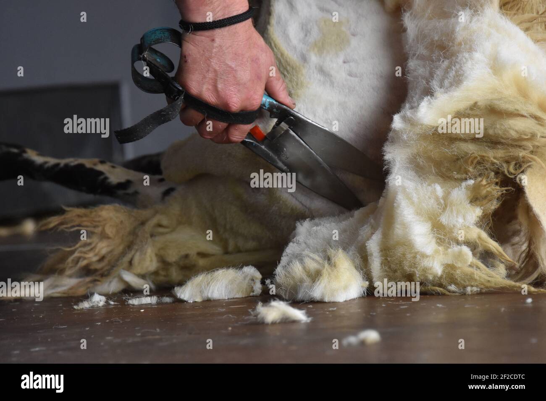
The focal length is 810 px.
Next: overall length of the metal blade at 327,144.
147 mm.

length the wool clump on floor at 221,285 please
93 mm.

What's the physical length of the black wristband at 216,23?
76 mm.

